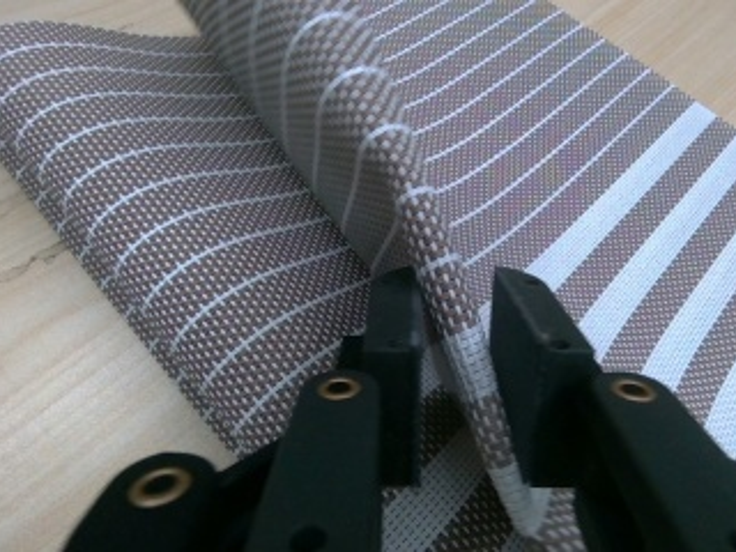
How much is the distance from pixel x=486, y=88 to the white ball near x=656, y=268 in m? I can't tell, because I don't see any white ball.
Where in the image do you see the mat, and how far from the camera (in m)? x=566, y=196, 0.181 meters
